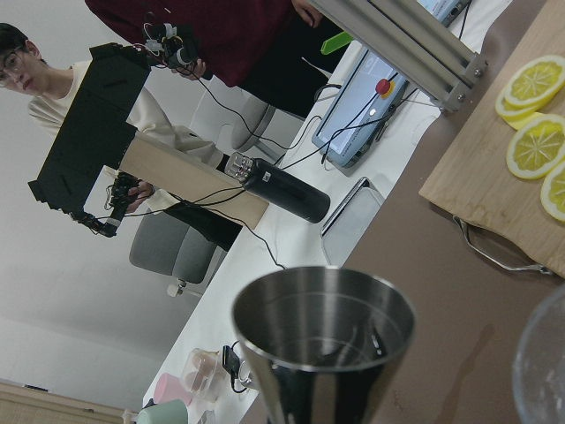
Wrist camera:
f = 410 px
Input: Pixel 73,284: less than 600 cm from camera?
A. Yes B. No
Output: A
Input: What's the distance to pixel 147,167 from the camera position?
A. 16.4 cm B. 103.2 cm C. 30.3 cm D. 55.9 cm
Output: B
Input: checking depth order, pixel 399,60 or pixel 531,374 nearer the camera?
A. pixel 399,60 B. pixel 531,374
Output: B
Input: Does pixel 81,264 or pixel 239,299 sit farther from the camera?
A. pixel 81,264 B. pixel 239,299
Output: A
Input: Say the depth of pixel 382,148.
A. 10.8 cm B. 21.0 cm C. 40.8 cm D. 79.1 cm
Output: D
Input: Pixel 81,264 is how far from pixel 73,284?
A. 46.3 cm B. 13.3 cm C. 20.2 cm D. 30.6 cm
Output: B
